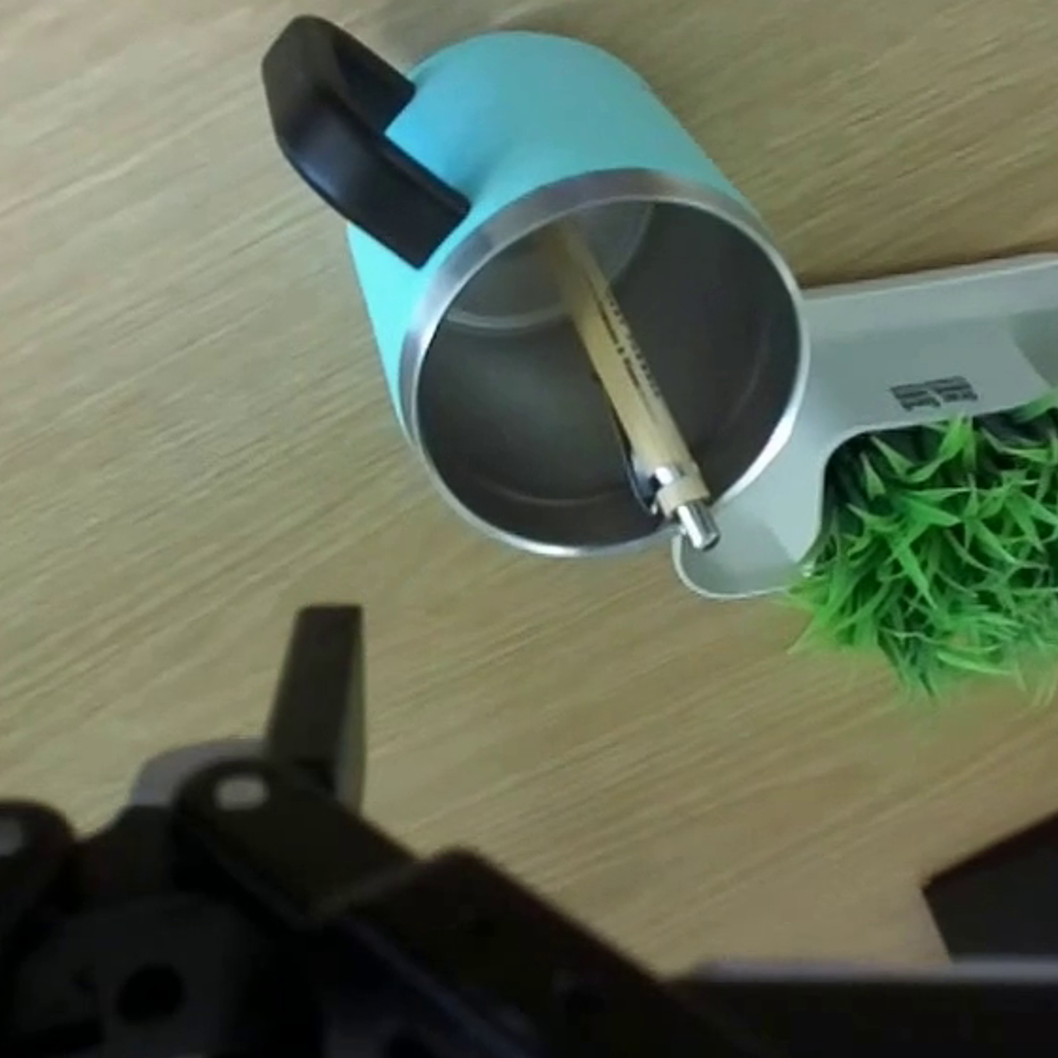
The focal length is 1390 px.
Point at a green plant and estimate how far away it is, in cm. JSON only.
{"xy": [996, 537], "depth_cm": 36.7}
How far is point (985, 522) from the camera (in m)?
0.370
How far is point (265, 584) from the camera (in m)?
0.443
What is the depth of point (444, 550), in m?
0.448
